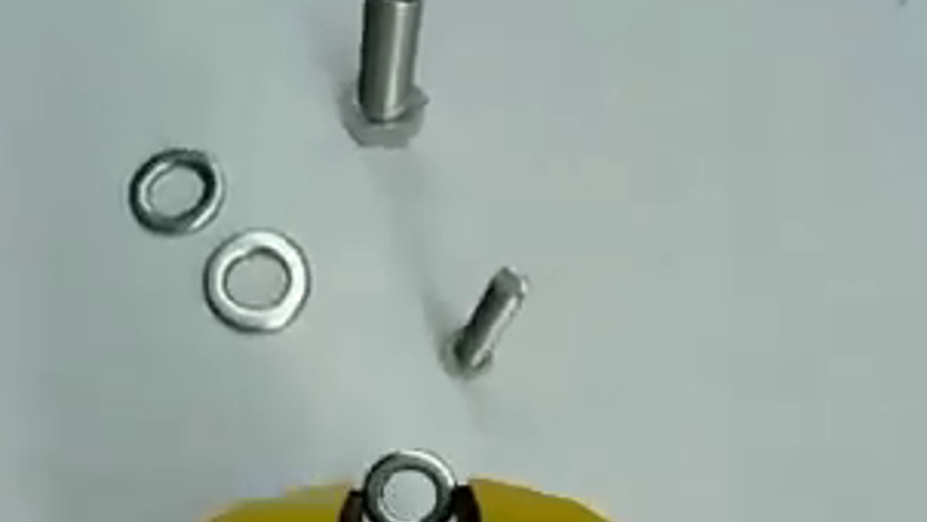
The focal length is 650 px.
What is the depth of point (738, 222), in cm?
24.5
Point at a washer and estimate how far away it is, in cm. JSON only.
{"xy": [250, 247], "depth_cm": 22.4}
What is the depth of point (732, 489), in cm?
19.0
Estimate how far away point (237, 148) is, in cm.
24.6
